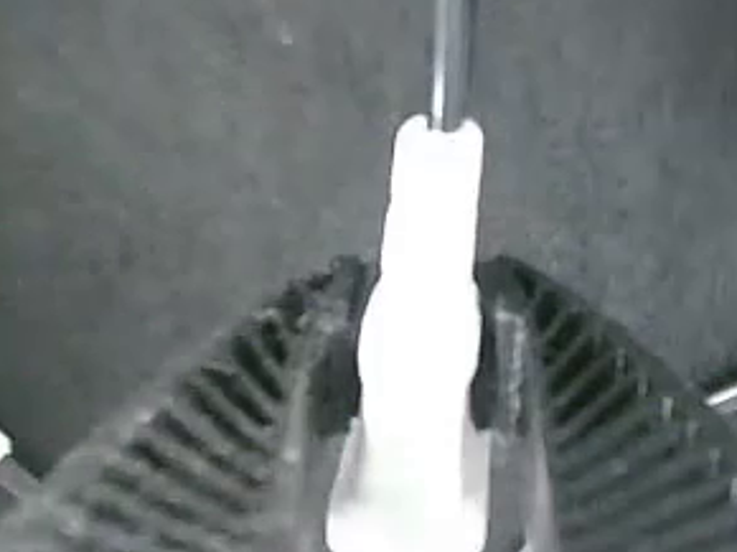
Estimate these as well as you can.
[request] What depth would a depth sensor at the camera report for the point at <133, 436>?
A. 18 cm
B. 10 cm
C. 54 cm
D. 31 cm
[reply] B
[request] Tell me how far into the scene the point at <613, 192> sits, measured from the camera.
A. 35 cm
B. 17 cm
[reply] B
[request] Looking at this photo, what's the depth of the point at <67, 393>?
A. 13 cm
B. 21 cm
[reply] B
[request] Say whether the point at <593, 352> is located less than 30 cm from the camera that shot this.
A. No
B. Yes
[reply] B
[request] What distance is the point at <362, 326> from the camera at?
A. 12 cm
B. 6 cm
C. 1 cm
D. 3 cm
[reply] A
